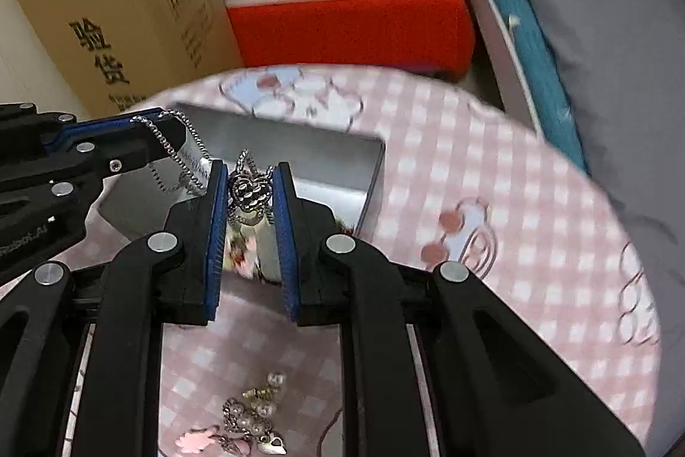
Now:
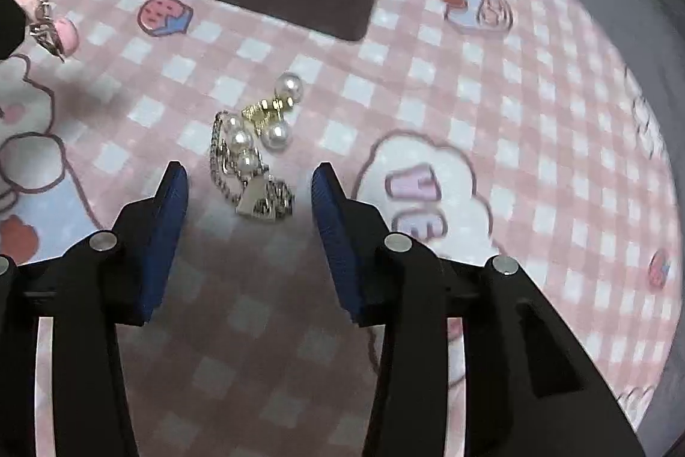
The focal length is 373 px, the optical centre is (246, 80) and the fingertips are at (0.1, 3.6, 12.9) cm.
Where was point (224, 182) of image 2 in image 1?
[233, 442]
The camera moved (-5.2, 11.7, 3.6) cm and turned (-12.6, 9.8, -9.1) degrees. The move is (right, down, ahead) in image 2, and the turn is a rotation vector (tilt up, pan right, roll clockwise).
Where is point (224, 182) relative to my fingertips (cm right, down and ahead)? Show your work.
In image 1: (233, 442)
Lens distortion: too large to triangulate
Depth ≈ 12.5 cm
Right of the camera = (x − centre x) × depth / focal length = (224 − 246) × 12.5 / 373 = -0.7 cm
Down from the camera = (y − centre y) × depth / focal length = (182 − 80) × 12.5 / 373 = 3.4 cm
Offset = (right, down, depth) − fingertips = (-0.7, 3.4, 12.5) − (0.1, 3.6, 12.9) = (-0.8, -0.2, -0.4) cm
Would the fingertips close on that exact spot? yes
